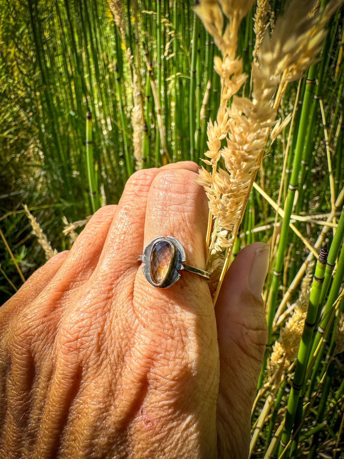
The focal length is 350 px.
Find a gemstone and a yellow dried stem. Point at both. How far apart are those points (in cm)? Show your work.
Gemstone: pixel (160, 261), depth ≈ 10.5 cm
Yellow dried stem: pixel (40, 235), depth ≈ 17.0 cm
Gap across the image ≈ 6.1 cm
Depth gap = 17.0 - 10.5 = 6.5 cm
Straight-line distance = sqrt(gap across the image^2 + depth gap^2) = sqrt(6.1^2 + 6.5^2) = 8.9 cm
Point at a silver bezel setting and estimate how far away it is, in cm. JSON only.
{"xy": [173, 263], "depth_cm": 10.1}
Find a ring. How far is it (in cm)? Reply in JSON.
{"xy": [166, 262], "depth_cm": 10.4}
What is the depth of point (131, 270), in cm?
12.1
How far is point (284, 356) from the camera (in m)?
0.13
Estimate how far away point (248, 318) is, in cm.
11.3
